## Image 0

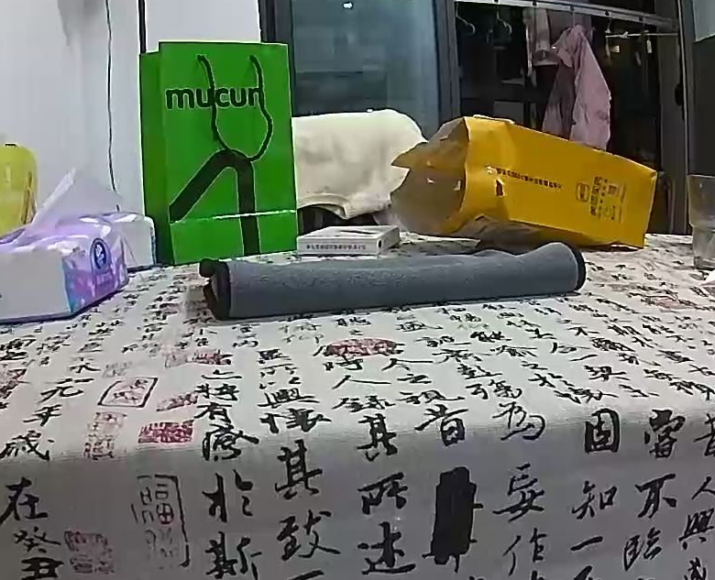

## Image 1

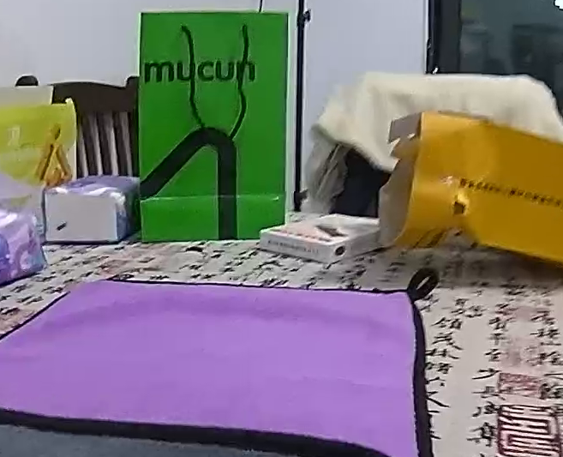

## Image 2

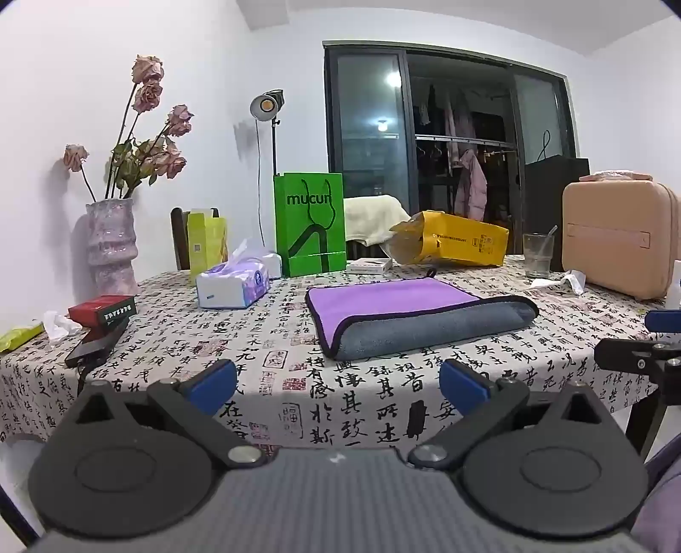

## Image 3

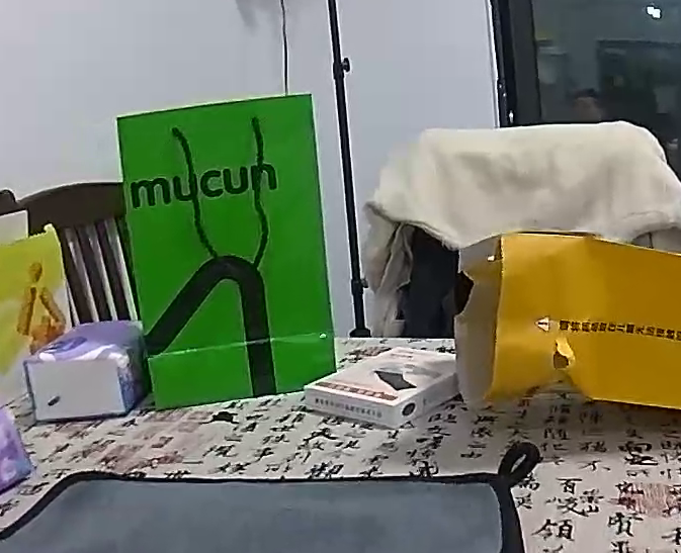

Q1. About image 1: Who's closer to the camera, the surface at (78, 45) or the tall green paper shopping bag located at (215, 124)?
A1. The tall green paper shopping bag located at (215, 124).

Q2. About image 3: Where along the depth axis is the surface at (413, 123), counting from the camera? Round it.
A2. Its depth is about 77 inches.

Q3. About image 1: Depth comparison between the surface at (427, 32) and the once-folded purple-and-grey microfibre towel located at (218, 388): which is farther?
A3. the surface at (427, 32)

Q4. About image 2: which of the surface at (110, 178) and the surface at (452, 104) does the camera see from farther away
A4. The surface at (452, 104) is further away.

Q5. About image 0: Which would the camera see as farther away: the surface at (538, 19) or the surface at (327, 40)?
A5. The surface at (538, 19) is the more distant one.

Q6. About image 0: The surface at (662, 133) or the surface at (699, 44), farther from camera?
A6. The surface at (662, 133).

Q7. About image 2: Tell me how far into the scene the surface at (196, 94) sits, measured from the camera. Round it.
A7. Around 47 inches.

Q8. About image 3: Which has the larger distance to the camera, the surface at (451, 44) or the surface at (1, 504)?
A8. The surface at (451, 44) is further.

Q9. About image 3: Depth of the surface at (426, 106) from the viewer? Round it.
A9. I'd estimate 77 inches.

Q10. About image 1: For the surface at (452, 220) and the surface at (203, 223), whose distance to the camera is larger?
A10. The surface at (203, 223).

